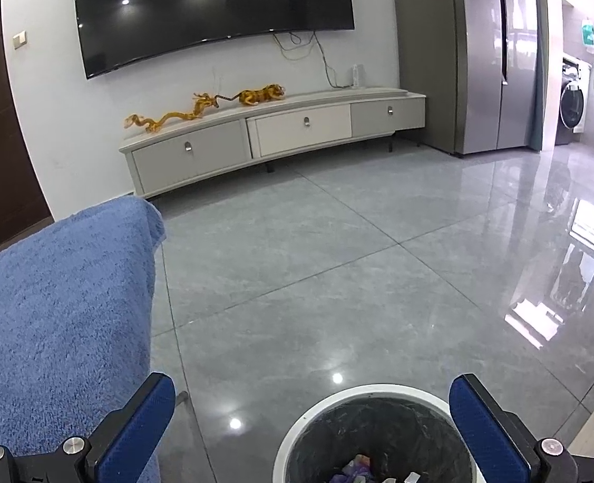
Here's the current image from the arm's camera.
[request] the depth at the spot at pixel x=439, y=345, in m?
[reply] 0.717 metres
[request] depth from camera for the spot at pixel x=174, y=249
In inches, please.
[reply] 49.5 inches
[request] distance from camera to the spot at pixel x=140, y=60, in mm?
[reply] 1357 millimetres
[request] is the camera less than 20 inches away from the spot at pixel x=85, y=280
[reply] yes
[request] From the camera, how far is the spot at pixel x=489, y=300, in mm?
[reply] 818 millimetres
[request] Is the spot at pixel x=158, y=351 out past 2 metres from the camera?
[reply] no
